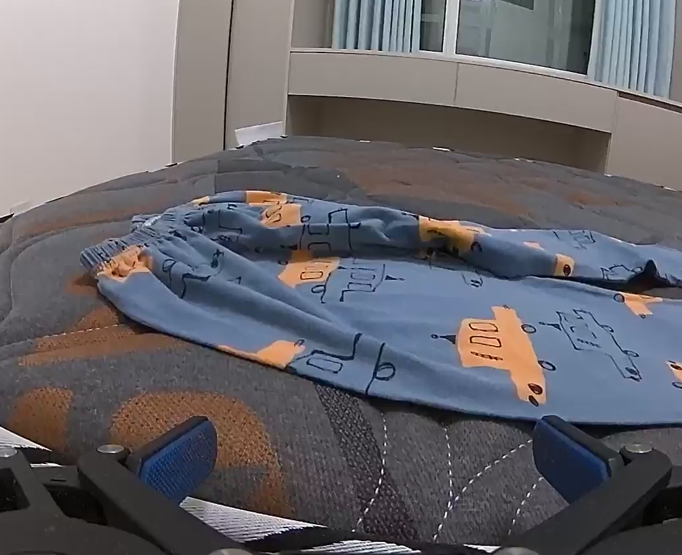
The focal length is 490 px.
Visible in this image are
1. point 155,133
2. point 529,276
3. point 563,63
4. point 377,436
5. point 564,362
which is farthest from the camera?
point 563,63

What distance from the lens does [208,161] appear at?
87.0 cm

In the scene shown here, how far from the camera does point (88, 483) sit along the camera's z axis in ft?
0.263

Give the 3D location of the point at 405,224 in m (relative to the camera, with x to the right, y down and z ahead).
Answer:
(0.047, -0.039, 0.354)

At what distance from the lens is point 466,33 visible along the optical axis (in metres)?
2.418

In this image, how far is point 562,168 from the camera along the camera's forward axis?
129.8 centimetres

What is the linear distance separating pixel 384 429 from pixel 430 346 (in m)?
0.063

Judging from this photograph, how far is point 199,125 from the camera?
2.101m

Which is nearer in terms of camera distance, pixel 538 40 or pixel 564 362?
pixel 564 362

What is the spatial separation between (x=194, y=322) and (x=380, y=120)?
2216 mm

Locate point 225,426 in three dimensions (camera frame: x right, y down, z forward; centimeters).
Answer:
(-4.3, 5.5, 17.2)

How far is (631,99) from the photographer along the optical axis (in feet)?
5.531

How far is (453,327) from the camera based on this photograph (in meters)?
0.253

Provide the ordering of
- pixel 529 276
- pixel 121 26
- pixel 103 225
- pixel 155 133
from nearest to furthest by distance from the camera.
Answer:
pixel 529 276 → pixel 103 225 → pixel 121 26 → pixel 155 133

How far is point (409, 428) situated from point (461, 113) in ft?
7.401

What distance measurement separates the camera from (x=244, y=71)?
1.980 m

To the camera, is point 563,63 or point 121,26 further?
point 563,63

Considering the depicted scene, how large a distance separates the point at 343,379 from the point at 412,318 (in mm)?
73

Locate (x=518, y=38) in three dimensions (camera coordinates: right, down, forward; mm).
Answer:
(989, -1385, 2440)

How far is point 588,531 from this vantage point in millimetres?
60

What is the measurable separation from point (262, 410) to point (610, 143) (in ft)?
6.739

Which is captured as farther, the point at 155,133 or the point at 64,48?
the point at 155,133

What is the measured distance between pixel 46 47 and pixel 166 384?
5.399ft
